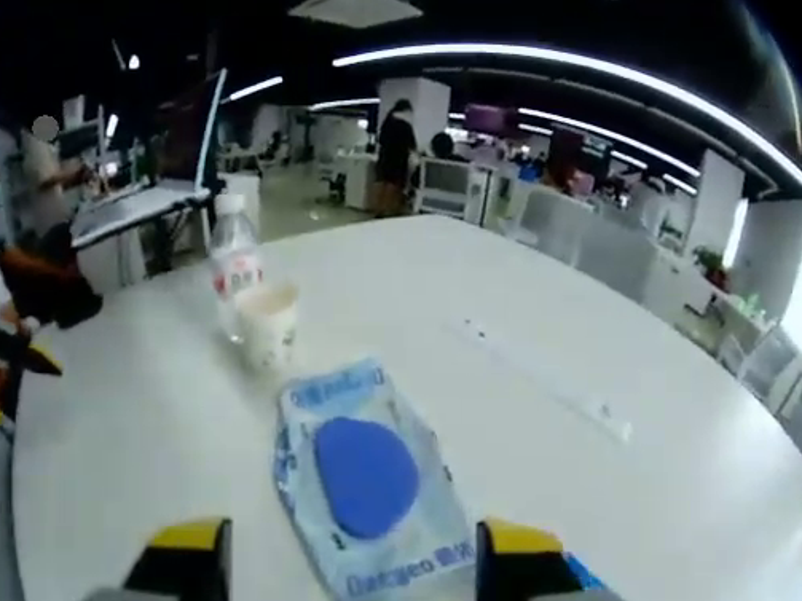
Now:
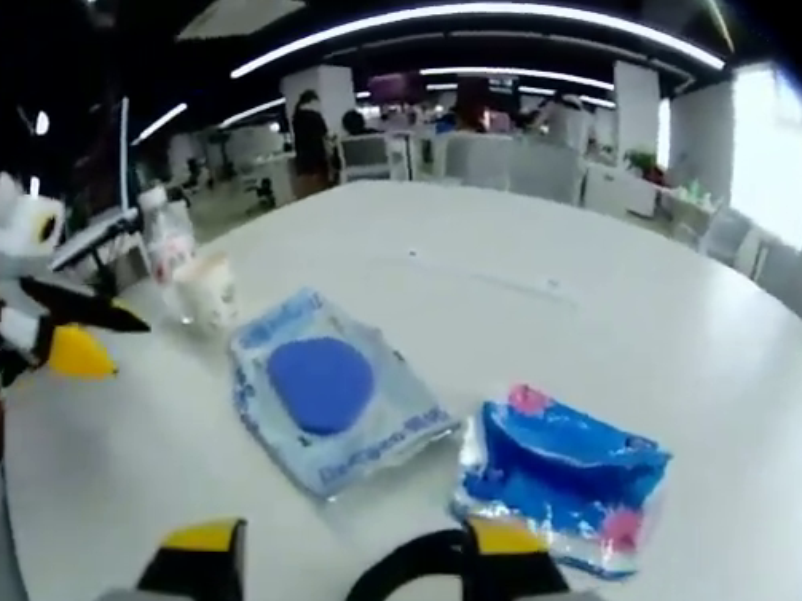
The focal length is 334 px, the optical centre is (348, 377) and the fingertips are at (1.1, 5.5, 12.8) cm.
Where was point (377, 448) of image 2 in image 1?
[405, 573]
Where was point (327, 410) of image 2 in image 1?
[366, 511]
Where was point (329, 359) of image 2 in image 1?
[378, 451]
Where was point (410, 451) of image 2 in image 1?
[435, 585]
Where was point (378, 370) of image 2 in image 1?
[423, 480]
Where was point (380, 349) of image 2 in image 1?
[430, 456]
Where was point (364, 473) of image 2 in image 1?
[391, 598]
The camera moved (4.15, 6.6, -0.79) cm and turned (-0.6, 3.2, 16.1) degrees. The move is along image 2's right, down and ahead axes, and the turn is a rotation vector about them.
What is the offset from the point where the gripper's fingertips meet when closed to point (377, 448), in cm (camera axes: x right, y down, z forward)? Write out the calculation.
Same point in image 1: (405, 573)
Lens distortion: too large to triangulate
Estimated depth: about 19.6 cm
Right of the camera = (x - centre x) * depth / focal length = (377 - 348) * 19.6 / 334 = 1.7 cm
Down from the camera = (y - centre y) * depth / focal length = (448 - 377) * 19.6 / 334 = 4.2 cm
From the fingertips = (right, down, depth) - fingertips = (1.7, 4.2, 19.6) - (1.1, 5.5, 12.8) = (0.6, -1.3, 6.8) cm
Between the fingers? no
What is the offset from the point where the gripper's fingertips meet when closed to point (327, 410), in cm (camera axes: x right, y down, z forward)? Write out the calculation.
Same point in image 1: (366, 511)
Lens distortion: too large to triangulate
Estimated depth: about 23.3 cm
Right of the camera = (x - centre x) * depth / focal length = (327 - 348) * 23.3 / 334 = -1.5 cm
Down from the camera = (y - centre y) * depth / focal length = (410 - 377) * 23.3 / 334 = 2.3 cm
From the fingertips = (right, down, depth) - fingertips = (-1.5, 2.3, 23.3) - (1.1, 5.5, 12.8) = (-2.6, -3.2, 10.5) cm
Between the fingers? no
